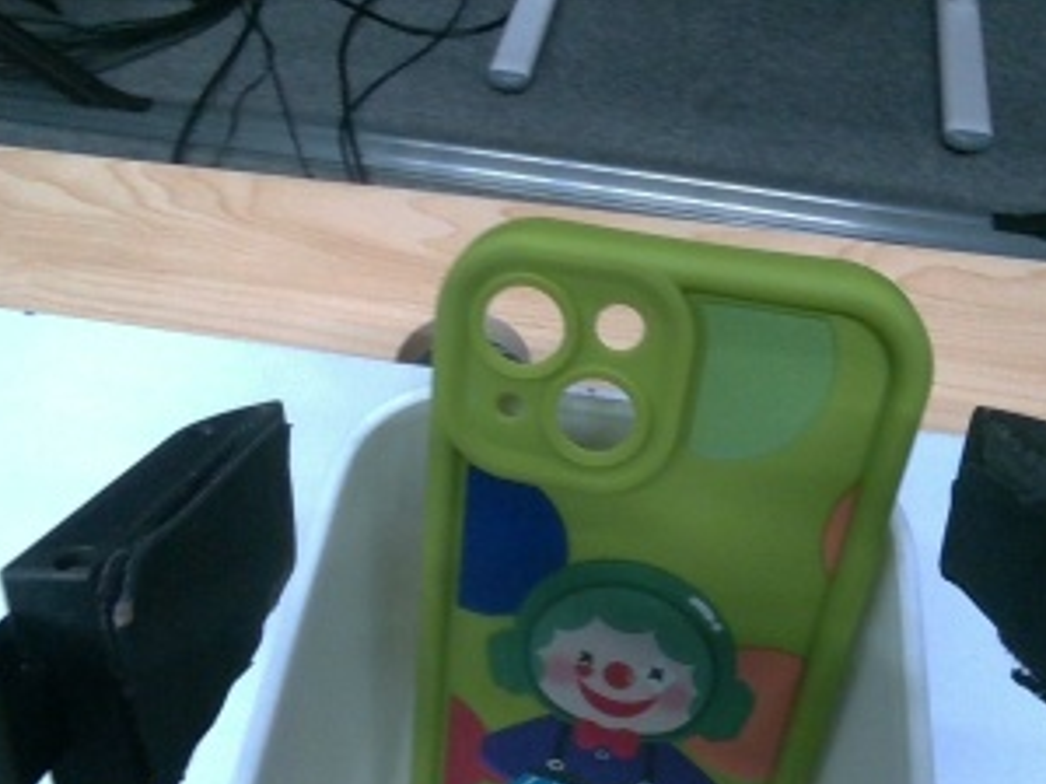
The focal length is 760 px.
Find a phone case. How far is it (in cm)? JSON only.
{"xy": [669, 460], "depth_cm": 12.4}
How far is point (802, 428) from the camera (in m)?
0.118
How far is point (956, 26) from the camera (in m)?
1.303
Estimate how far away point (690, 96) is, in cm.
129.3
